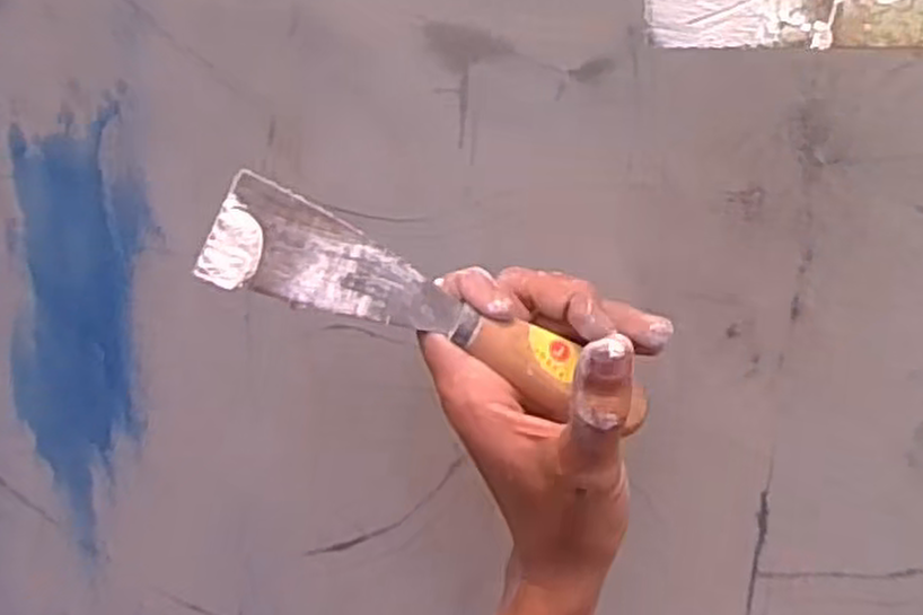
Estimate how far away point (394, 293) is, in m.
0.298
